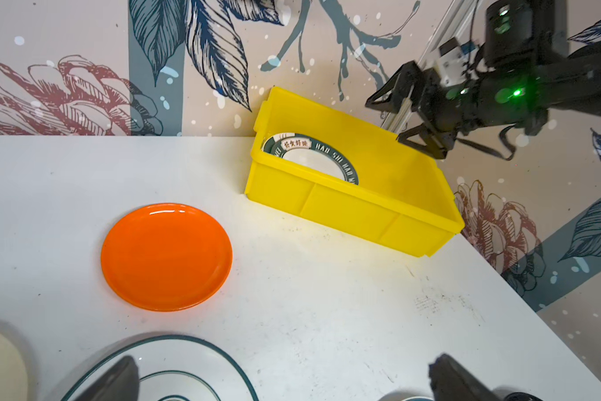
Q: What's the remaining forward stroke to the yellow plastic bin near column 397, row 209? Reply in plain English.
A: About 34.2 centimeters.
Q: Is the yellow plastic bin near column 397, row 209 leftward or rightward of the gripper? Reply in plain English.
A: Right for the yellow plastic bin near column 397, row 209.
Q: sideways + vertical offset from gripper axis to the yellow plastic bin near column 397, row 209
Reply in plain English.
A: Go 17.8 centimeters right and 13.1 centimeters down.
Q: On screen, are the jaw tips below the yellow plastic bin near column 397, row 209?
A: Yes.
